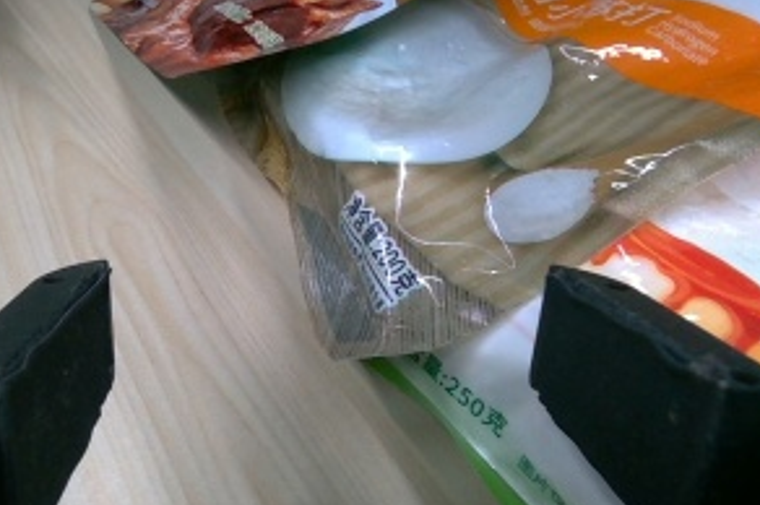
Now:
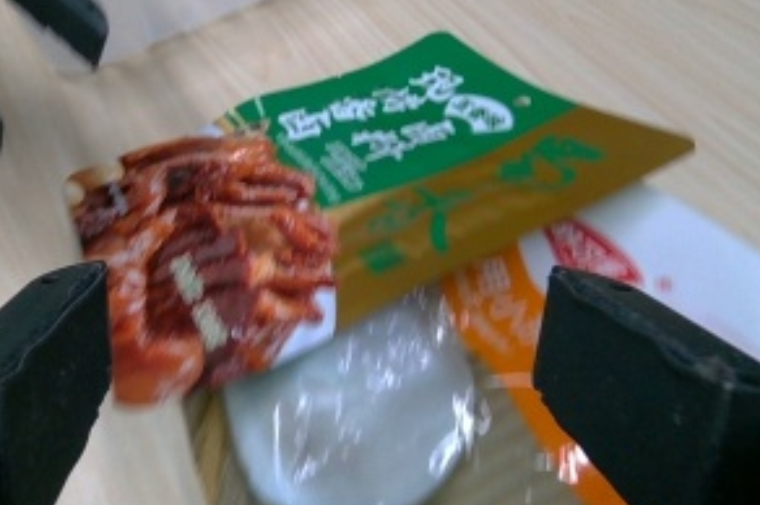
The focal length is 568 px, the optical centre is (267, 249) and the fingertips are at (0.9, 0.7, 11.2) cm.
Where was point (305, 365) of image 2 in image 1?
[368, 59]
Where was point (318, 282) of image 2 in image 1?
out of view
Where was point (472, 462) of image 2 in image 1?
[558, 106]
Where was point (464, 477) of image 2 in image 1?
[552, 117]
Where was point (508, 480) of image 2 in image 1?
[600, 107]
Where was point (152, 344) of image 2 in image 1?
[206, 58]
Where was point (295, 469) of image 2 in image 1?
[373, 128]
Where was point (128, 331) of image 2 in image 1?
[180, 57]
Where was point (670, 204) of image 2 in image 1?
out of view
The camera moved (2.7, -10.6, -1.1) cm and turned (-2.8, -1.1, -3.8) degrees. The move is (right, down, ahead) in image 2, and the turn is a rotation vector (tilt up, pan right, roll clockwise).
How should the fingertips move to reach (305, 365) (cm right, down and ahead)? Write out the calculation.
In image 1: (368, 59)
Lens distortion: small
With the camera's turn undone = (368, 59) rotated by (2.8, 1.1, 3.8) degrees = (395, 35)
Parallax in y = 35 − 365 = -330 px
Pixels from centre = 35 − 249 = -214 px
Depth = (focal length × move down − pixels from centre × move ahead) / parallax = (568 × (-10.6) − (-214) × (-1.1)) / (-330) = (-6020.8 − 235.4) / (-330) = -6256.2 / (-330) = 19.0 cm
Right of the camera = (x − centre x) × depth / focal length = (305 − 267) × 19.0 / 568 = 1.3 cm
Down from the camera = (y − centre y) × depth / focal length = (365 − 249) × 19.0 / 568 = 3.9 cm
From the fingertips = (right, down, depth) − fingertips = (1.3, 3.9, 19.0) − (0.9, 0.7, 11.2) = (0.4, 3.2, 7.8) cm
Between the fingers? no
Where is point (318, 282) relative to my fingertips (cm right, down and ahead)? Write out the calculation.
In image 1: out of view, so can't triangulate
Depth ≈ 20.0 cm
Right of the camera = (x − centre x) × depth / focal length = (318 − 267) × 20.0 / 568 = 1.8 cm
Down from the camera = (y − centre y) × depth / focal length = (282 − 249) × 20.0 / 568 = 1.2 cm
From the fingertips = (right, down, depth) − fingertips = (1.8, 1.2, 20.0) − (0.9, 0.7, 11.2) = (0.9, 0.5, 8.8) cm
Between the fingers? no
